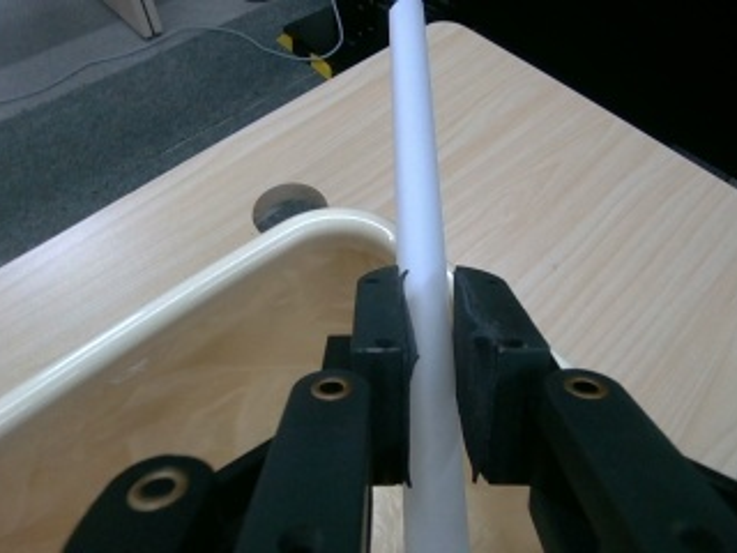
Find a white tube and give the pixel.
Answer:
(415, 217)

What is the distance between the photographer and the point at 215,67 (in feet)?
4.56

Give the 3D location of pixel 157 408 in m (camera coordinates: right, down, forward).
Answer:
(-0.062, 0.039, 0.149)

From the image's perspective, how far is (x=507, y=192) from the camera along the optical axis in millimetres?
343

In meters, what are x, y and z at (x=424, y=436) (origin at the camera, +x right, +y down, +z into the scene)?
(0.010, 0.029, 0.089)

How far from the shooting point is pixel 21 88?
4.392 ft

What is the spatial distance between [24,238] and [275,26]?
90.0cm

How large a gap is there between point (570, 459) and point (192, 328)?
104 millimetres

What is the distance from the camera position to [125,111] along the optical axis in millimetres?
1296

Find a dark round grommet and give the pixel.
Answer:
(286, 208)

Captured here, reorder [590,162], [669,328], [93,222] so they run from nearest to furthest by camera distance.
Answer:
1. [669,328]
2. [93,222]
3. [590,162]

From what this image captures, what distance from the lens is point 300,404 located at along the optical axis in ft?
0.23

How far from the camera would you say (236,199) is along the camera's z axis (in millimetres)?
338

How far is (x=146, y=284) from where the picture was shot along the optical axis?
0.30 metres

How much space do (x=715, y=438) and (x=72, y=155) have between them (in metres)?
1.36

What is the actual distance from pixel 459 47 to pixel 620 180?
0.594 ft

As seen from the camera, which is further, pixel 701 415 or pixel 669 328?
pixel 669 328

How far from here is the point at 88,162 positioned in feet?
3.96

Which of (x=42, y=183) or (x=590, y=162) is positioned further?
(x=42, y=183)
